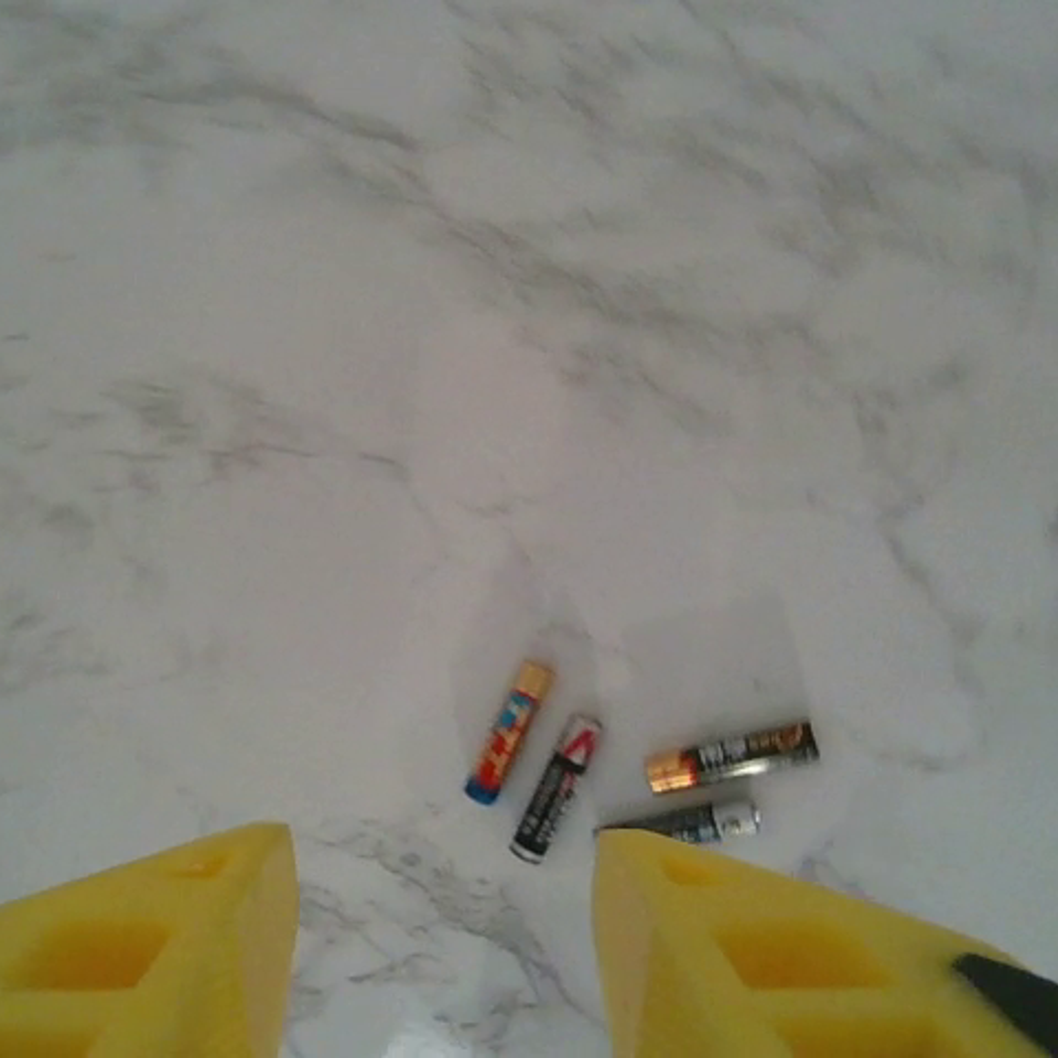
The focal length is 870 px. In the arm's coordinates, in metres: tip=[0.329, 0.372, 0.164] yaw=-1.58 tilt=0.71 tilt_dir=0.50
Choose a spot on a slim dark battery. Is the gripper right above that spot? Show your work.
Slim dark battery: pixel (697, 825)
Where the gripper would land: (665, 764)
Gap right in the picture ≈ 0.007 m
Gap up in the picture ≈ -0.016 m
Picture right, in the arm's axes = (cos(yaw), sin(yaw)) = (cos(-1.58), sin(-1.58)) = (-0.009, -1.000)
Picture up, in the arm's axes = (-sin(yaw), cos(yaw)) = (1.000, -0.009)
Move = gap right × picture right + gap up × picture up = 0.007 × (-0.009, -1.000) + (-0.016) × (1.000, -0.009) = (-0.016, -0.007) m
Target = tip + move = (0.329, 0.372) + (-0.016, -0.007) = (0.313, 0.365) m
Distance to move = √((-0.016)² + (-0.007)²) = 0.017 m
Lined up (within 0.02 m)? 0.017 < 0.02, so yes
